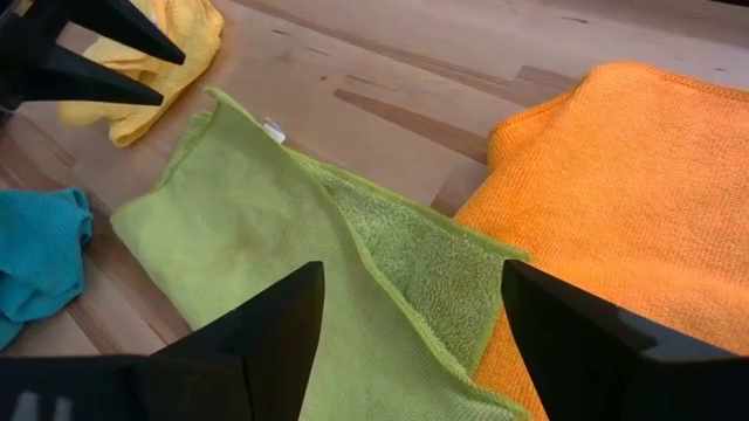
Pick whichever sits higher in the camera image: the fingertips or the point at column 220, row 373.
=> In the camera image, the fingertips appear higher than the point at column 220, row 373.
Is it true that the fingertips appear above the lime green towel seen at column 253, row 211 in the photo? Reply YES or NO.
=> NO.
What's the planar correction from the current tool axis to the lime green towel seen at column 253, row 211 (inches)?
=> It's 4.2 in to the left and 1.7 in down.
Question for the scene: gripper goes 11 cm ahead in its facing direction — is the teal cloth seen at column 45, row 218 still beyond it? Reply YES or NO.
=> YES.
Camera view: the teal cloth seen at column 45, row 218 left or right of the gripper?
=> Left for the teal cloth seen at column 45, row 218.
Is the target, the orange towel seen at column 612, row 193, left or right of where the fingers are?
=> It's right for the orange towel seen at column 612, row 193.
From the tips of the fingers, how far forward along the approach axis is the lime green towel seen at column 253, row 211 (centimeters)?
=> Roughly 17.1 cm ahead of the tips.
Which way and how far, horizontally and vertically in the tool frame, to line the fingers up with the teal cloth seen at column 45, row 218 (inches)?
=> The in-plane displacement from the gripper axis to the teal cloth seen at column 45, row 218 amounts to 11.2 in to the left and 2.2 in down.
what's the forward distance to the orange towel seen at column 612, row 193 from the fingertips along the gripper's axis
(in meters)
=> 0.090 m ahead.
